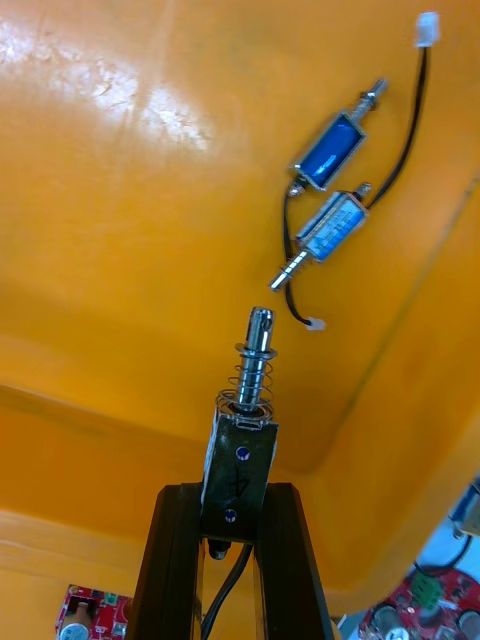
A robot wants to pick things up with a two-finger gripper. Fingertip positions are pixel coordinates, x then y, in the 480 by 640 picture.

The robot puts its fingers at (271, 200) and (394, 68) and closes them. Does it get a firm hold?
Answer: Yes

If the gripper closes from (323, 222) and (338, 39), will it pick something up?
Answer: No

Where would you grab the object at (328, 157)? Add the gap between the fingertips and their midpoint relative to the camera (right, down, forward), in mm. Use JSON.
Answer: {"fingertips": [[302, 108], [364, 171]], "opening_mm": 38, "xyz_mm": [44, -72, 167]}

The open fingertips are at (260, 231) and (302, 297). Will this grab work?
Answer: Yes

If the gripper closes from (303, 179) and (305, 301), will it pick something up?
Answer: No

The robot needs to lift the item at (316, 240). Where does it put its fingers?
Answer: [[267, 242], [414, 188]]

